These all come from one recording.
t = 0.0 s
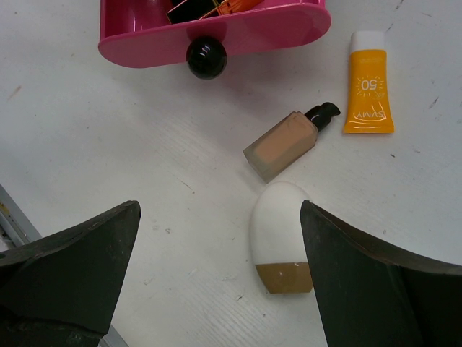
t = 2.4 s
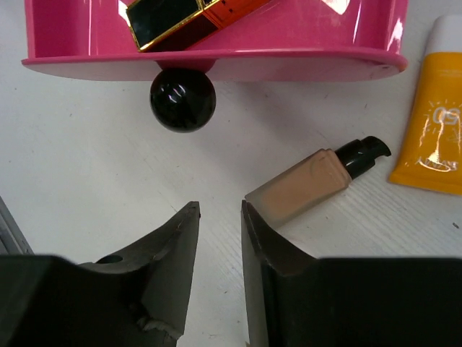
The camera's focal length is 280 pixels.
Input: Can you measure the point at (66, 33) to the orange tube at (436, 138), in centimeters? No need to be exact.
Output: 23 cm
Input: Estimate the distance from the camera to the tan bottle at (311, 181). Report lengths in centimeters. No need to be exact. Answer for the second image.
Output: 19 cm
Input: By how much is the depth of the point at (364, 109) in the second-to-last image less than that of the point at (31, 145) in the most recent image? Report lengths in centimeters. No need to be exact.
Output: 5 cm
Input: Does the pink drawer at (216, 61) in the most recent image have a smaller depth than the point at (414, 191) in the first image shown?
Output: yes
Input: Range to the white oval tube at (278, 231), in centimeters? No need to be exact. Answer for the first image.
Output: 25 cm
